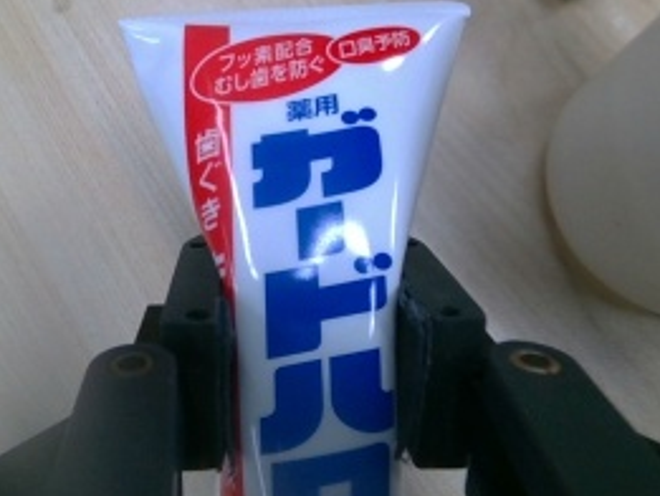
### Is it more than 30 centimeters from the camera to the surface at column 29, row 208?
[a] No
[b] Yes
[a] No

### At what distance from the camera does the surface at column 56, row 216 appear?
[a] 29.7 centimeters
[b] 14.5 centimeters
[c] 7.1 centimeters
[b] 14.5 centimeters

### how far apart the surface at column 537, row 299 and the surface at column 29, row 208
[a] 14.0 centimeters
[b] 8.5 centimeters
[a] 14.0 centimeters

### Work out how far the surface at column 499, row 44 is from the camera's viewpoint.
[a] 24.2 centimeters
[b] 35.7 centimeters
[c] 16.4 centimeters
[c] 16.4 centimeters

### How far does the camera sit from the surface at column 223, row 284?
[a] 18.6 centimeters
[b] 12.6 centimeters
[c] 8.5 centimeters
[c] 8.5 centimeters

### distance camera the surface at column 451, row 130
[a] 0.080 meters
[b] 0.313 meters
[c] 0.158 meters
[c] 0.158 meters

